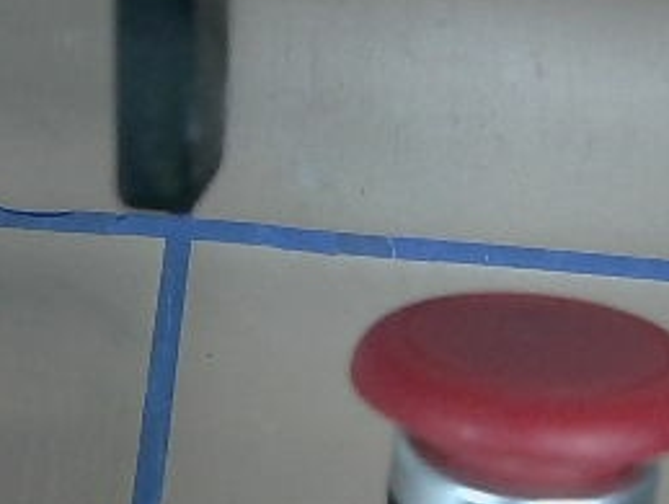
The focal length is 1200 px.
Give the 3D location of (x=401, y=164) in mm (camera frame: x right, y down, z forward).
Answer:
(28, -36, 499)

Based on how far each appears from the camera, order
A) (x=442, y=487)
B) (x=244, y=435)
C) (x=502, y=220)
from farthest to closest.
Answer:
1. (x=502, y=220)
2. (x=244, y=435)
3. (x=442, y=487)

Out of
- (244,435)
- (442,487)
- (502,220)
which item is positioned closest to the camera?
(442,487)

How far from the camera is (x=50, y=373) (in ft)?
1.44

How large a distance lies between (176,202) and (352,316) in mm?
336

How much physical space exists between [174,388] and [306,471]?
0.06 metres

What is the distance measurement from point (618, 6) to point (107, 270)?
266mm

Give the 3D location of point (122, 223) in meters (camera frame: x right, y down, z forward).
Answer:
(-0.083, -0.011, 0.473)

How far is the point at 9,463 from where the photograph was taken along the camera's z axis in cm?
42.1

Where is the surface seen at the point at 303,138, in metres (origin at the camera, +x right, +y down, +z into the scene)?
(-0.013, -0.047, 0.501)

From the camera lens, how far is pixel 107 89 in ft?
1.66

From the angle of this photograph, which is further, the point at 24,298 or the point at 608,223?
the point at 608,223

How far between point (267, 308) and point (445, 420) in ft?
1.15

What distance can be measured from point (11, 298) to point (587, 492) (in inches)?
14.53

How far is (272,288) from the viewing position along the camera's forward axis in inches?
18.30

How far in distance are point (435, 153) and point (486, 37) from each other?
70 mm

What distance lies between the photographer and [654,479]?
12.0 centimetres

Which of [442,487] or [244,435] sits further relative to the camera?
[244,435]

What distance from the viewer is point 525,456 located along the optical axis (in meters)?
0.11

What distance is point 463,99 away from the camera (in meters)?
0.52

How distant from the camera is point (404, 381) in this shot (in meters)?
0.12

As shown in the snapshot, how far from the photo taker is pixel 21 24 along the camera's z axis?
20.35 inches
